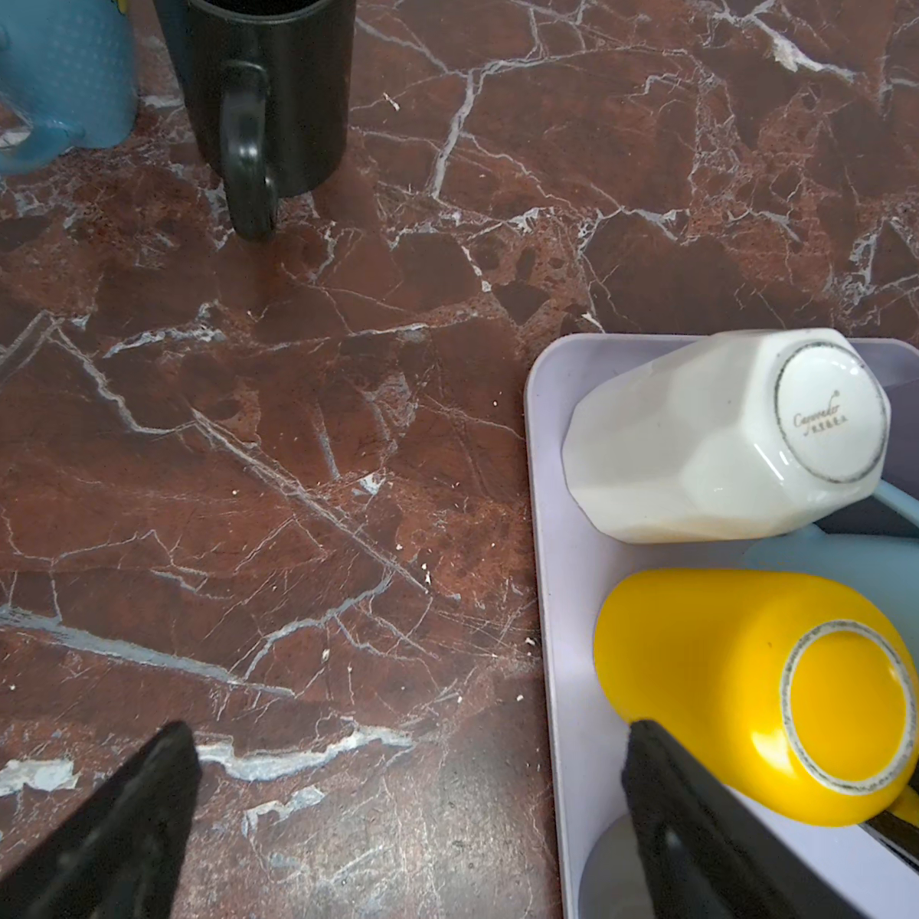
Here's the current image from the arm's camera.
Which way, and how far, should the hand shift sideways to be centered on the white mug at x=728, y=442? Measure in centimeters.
11.1 right
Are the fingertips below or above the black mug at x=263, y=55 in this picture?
below
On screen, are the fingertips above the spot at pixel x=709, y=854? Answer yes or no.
yes
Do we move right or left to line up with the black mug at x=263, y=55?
left
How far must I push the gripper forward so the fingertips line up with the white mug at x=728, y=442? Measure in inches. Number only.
3.9
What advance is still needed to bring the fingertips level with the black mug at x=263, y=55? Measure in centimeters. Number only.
17.1
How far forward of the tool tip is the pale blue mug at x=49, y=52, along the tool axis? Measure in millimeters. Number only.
180
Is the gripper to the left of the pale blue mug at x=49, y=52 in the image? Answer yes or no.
no
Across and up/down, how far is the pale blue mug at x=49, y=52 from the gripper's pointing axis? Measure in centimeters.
13.5 left and 12.9 up
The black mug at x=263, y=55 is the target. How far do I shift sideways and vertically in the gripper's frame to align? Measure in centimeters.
5.2 left and 12.7 up
